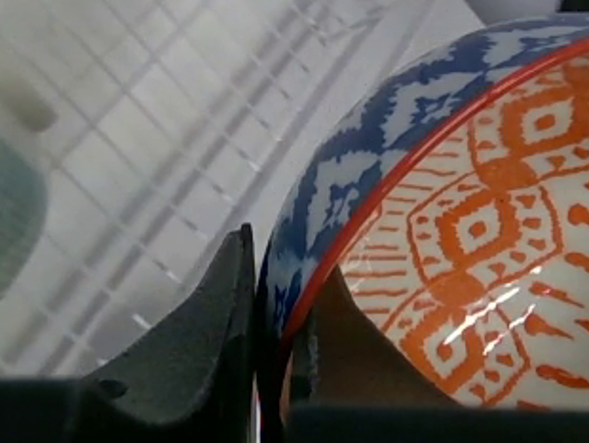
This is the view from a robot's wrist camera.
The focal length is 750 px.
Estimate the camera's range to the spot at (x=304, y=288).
10.2 centimetres

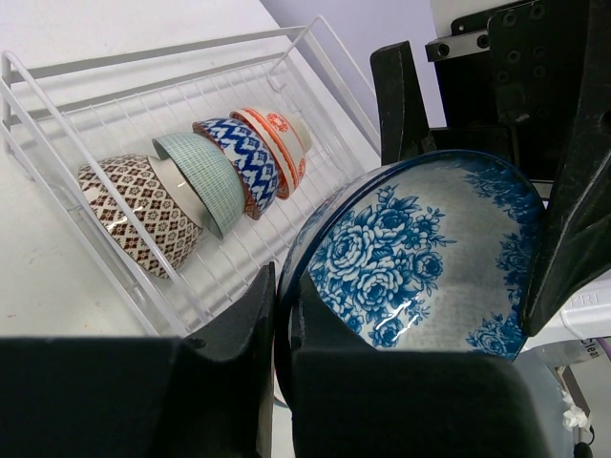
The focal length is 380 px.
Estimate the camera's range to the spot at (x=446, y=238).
17.3 centimetres

